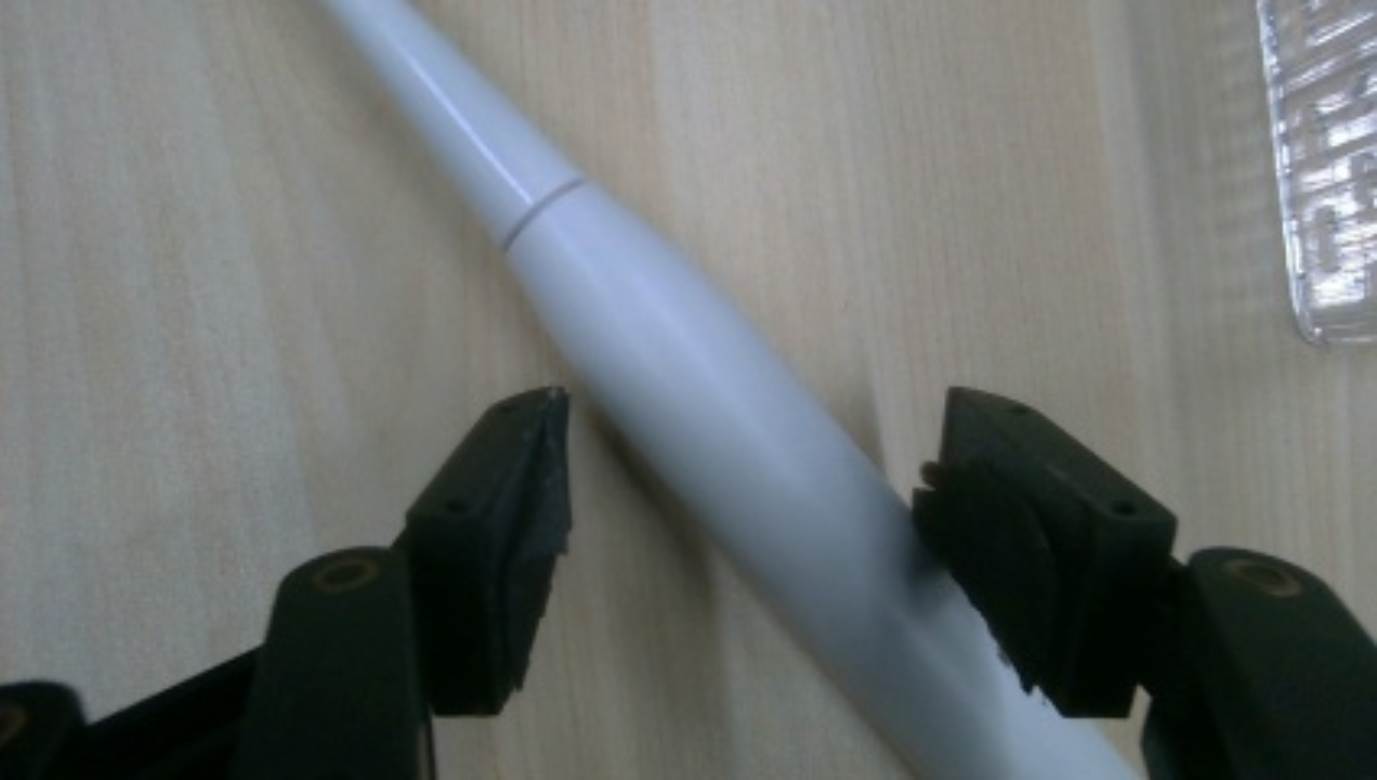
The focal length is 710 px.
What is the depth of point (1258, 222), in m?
0.131
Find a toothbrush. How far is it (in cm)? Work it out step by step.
Position in the image: (787, 495)
Edge pixels: (648, 456), (771, 350)
Apparent size = sqrt((771 - 648)^2 + (456 - 350)^2) = 162 px
Real size ≈ 2.0 cm
Distance = focal length * real size / apparent size = 710 * 2.0 / 162 = 8.8 cm
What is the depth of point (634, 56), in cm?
11.4
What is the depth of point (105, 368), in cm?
10.2
